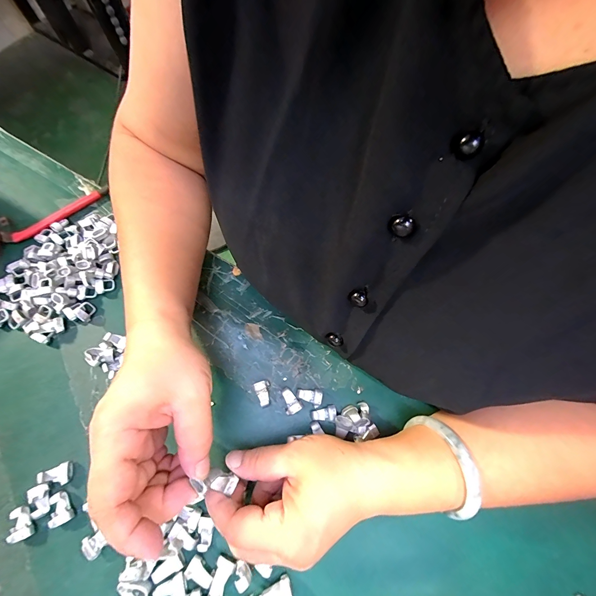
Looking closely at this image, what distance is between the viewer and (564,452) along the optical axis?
18.9 centimetres

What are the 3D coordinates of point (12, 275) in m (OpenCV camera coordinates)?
(-0.282, -0.022, 0.280)

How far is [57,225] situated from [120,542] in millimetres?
299

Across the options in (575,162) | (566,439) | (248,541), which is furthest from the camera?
(566,439)

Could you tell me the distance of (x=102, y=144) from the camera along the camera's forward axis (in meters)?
1.33

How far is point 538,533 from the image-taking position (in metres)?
0.24

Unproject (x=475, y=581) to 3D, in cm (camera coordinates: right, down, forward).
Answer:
(14.1, 22.6, 22.6)

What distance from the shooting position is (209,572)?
0.715 ft

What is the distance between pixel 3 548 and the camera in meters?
0.22

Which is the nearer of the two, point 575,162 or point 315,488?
point 575,162

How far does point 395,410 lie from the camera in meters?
0.26

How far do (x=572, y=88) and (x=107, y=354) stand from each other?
333mm

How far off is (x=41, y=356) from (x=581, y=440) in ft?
1.43

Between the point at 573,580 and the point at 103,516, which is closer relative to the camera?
the point at 103,516

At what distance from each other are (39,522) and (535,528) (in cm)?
40.3

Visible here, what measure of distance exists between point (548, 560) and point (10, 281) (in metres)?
0.54

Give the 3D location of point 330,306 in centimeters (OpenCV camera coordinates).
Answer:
(2.0, 0.5, 18.0)

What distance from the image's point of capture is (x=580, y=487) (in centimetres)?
19.1

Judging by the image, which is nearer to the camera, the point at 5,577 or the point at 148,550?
the point at 148,550

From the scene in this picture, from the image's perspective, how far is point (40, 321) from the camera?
0.27m

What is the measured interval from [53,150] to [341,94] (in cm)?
158.7

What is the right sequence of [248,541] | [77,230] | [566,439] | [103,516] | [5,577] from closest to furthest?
[103,516]
[248,541]
[566,439]
[5,577]
[77,230]

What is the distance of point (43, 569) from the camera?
0.712 ft
